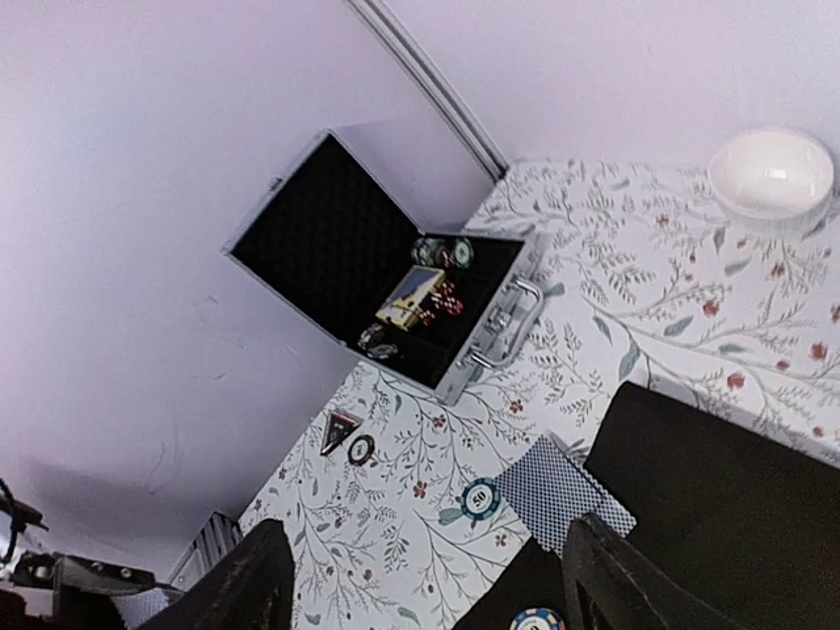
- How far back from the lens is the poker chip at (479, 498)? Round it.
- 37 cm
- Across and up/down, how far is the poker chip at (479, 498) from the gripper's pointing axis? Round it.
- 5 cm right, 22 cm down
